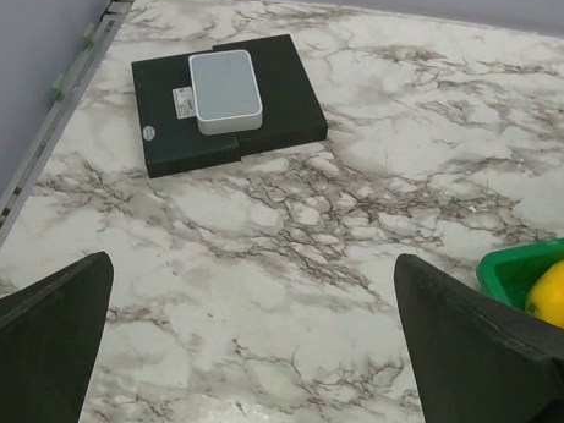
### Work out how far pixel column 31, row 384 is from pixel column 300, row 163. (in m) Format: JSON
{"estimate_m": 0.443}

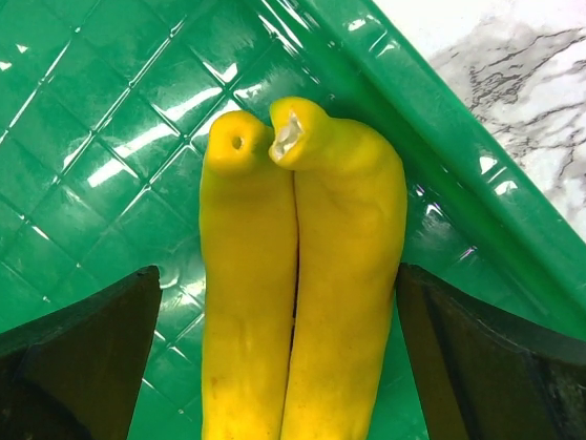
### Work out how far pixel column 142, row 72 is from pixel column 380, row 205. (in m) Format: JSON
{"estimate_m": 0.102}

